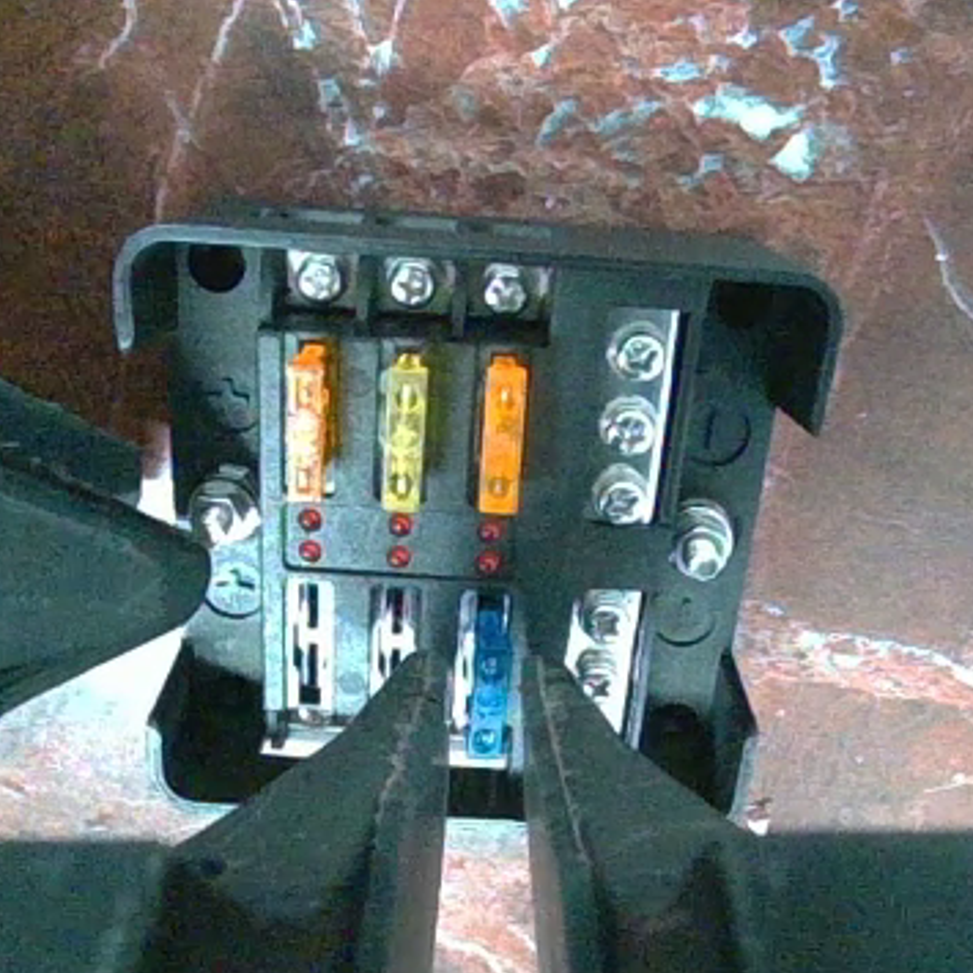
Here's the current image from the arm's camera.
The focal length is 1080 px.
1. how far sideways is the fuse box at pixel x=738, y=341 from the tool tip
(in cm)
Roughly 4.0 cm to the right.
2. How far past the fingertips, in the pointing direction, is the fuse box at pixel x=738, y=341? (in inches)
1.4 in.
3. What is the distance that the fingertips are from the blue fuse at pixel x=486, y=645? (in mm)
The fingertips are 8 mm from the blue fuse at pixel x=486, y=645.
